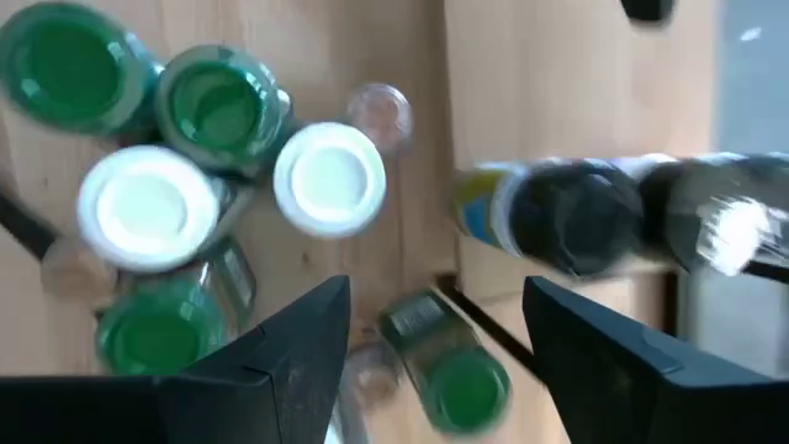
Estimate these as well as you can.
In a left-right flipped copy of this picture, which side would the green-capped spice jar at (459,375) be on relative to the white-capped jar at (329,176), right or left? left
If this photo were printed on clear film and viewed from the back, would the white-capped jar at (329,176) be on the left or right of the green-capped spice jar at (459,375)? right
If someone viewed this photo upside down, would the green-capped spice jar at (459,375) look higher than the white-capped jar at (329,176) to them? yes
